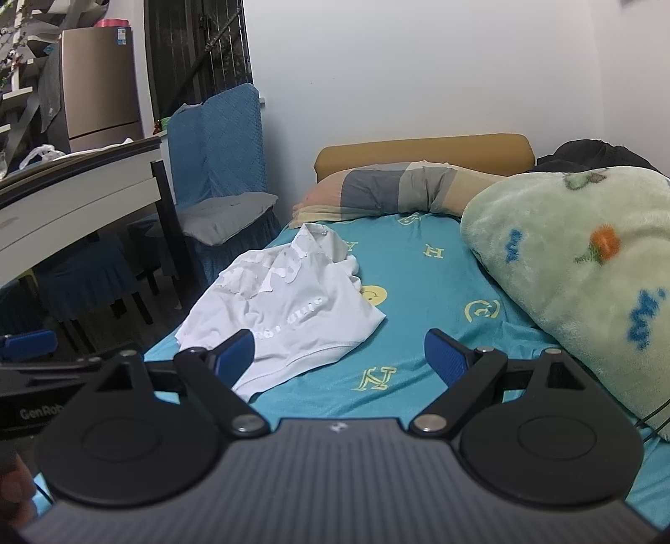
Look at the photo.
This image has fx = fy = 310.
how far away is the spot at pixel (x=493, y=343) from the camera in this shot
37.1 centimetres
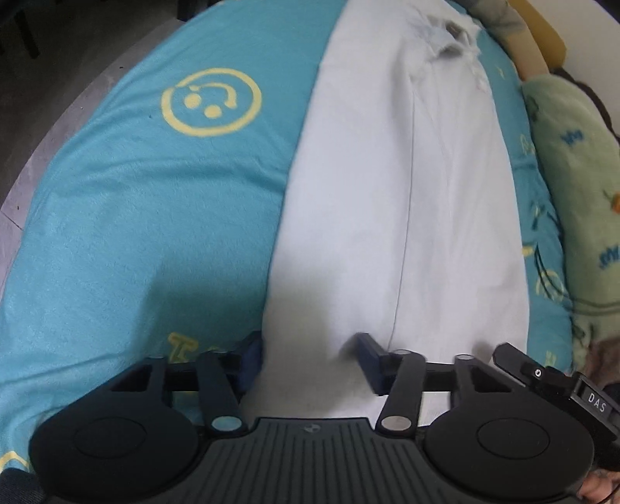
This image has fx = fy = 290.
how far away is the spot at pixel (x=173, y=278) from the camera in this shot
15.5 centimetres
